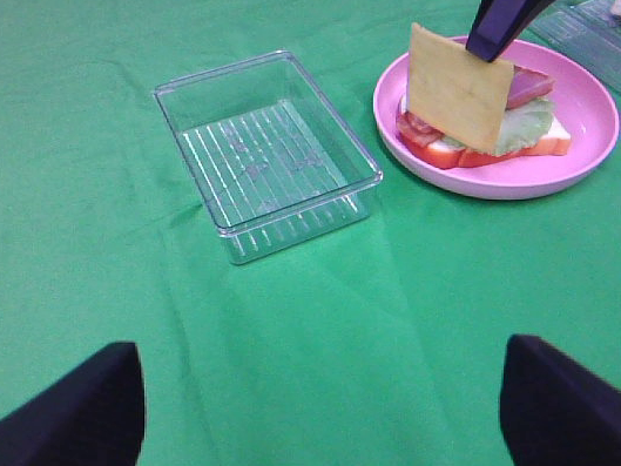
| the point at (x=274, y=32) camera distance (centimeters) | 65.3 |
